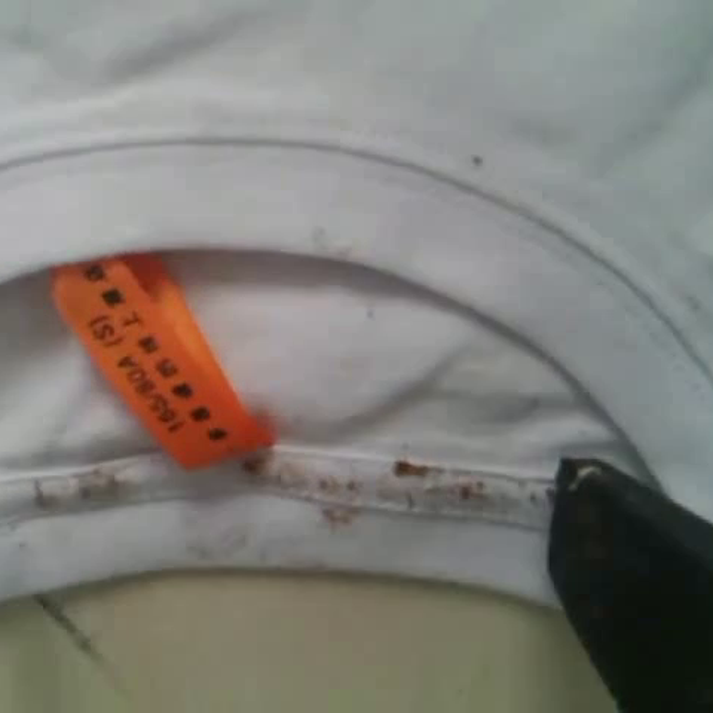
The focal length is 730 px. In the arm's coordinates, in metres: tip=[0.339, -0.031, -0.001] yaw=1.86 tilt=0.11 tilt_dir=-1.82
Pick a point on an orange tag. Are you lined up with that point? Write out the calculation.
Orange tag: pixel (124, 305)
Where the gripper would land: (270, 473)
Gap right in the image ~ -0.024 m
Gap up in the image ~ 0.033 m
Image right, in the arm's axes = (cos(yaw), sin(yaw)) = (cos(1.86), sin(1.86)) = (-0.285, 0.958)
Image up, in the arm's axes = (-sin(yaw), cos(yaw)) = (-0.958, -0.285)
Move = gap right * image right + gap up * image up = -0.024 * (-0.285, 0.958) + 0.033 * (-0.958, -0.285) = (-0.025, -0.032) m
New position = tip + move = (0.339, -0.031) + (-0.025, -0.032) = (0.314, -0.063) m
Distance to move = sqrt((-0.025)**2 + (-0.032)**2) = 0.041 m
Lined up (within 0.02 m)? 0.041 >= 0.02, so no
